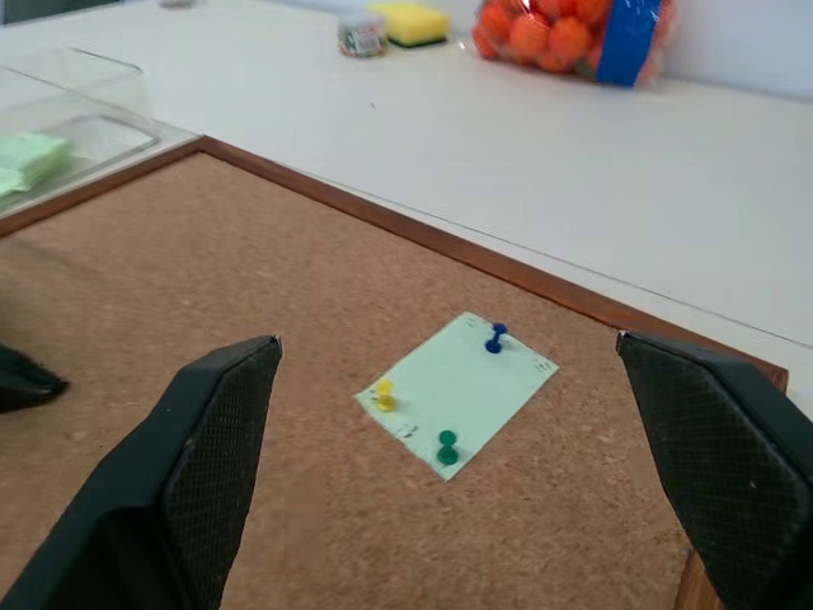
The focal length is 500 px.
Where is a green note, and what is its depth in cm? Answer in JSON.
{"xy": [454, 392], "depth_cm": 20.3}
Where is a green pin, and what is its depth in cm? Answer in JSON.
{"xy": [449, 449], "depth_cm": 18.2}
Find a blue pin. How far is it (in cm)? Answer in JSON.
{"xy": [494, 338], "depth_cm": 21.9}
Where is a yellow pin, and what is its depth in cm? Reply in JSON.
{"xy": [384, 397], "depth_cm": 19.9}
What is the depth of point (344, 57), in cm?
57.0
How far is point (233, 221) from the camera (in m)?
0.294
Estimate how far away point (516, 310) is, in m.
0.242
